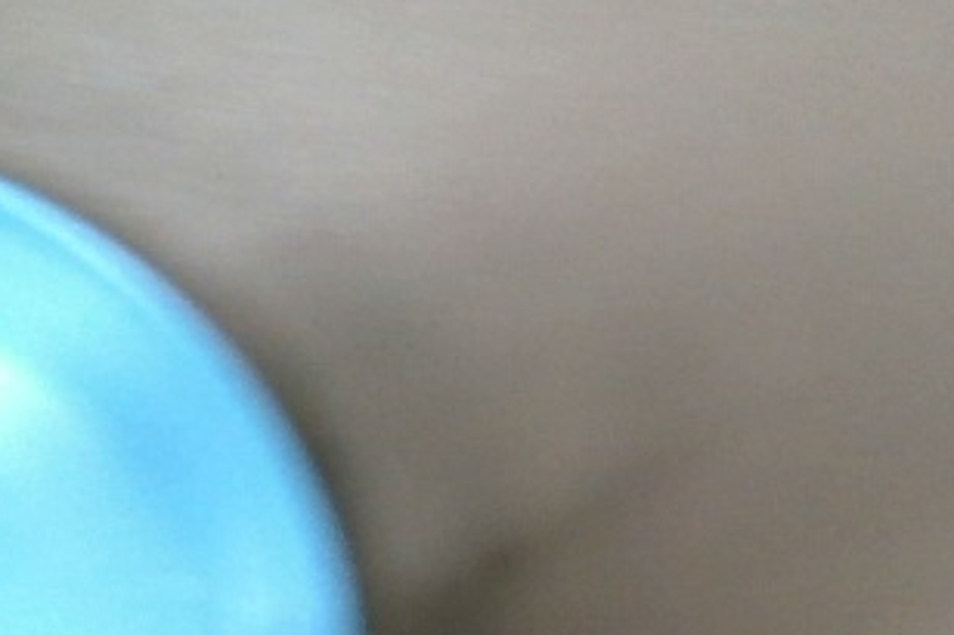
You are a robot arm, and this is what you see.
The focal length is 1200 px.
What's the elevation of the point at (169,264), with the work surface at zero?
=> 0.0cm.
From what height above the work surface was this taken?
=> 22.7cm.
